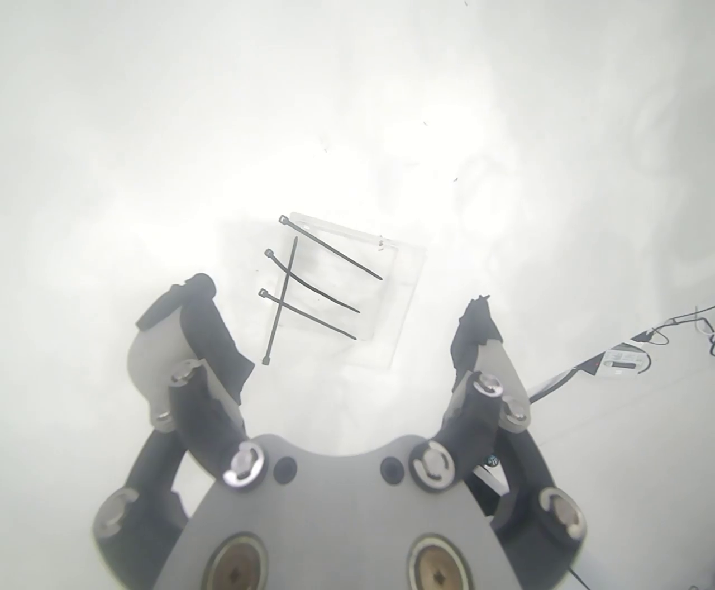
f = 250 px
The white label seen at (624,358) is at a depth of 44 inches.
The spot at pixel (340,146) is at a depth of 7 inches.
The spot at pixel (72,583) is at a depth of 9 inches.
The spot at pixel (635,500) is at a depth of 56 inches.
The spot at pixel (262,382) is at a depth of 9 inches.
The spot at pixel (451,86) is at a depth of 7 inches.
